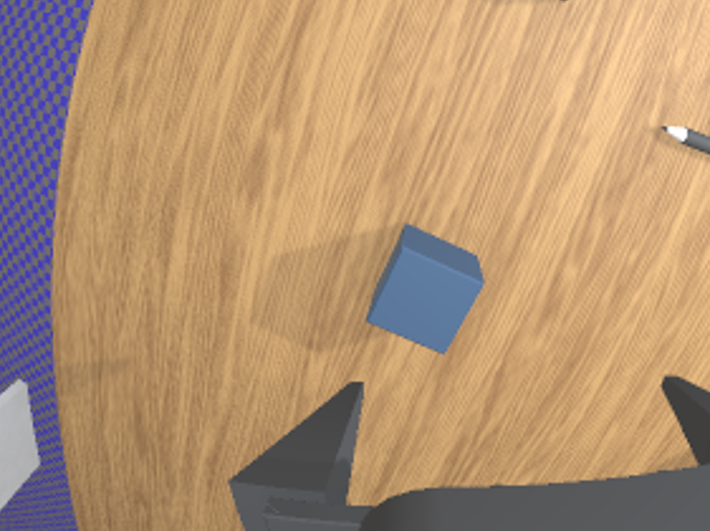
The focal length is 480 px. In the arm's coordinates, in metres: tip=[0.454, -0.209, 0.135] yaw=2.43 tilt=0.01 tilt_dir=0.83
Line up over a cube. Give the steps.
Cube: pixel (425, 289)
Going straight down, the gripper lands at: (479, 244)
Error right in the picture: about -0.033 m
Error up in the picture: about -0.010 m
Picture right, in the arm's axes = (cos(yaw), sin(yaw)) = (cos(2.43), sin(2.43)) = (-0.757, 0.653)
Picture up, in the arm's axes = (-sin(yaw), cos(yaw)) = (-0.653, -0.757)
Move = error right * picture right + error up * picture up = -0.033 * (-0.757, 0.653) + (-0.010) * (-0.653, -0.757) = (0.032, -0.014) m
Goal = tip + move = (0.454, -0.209) + (0.032, -0.014) = (0.486, -0.223) m
Length of the move = sqrt(0.032^2 + (-0.014)^2) = 0.035 m
Lined up already (within 0.02 m)? 0.035 >= 0.02, so no
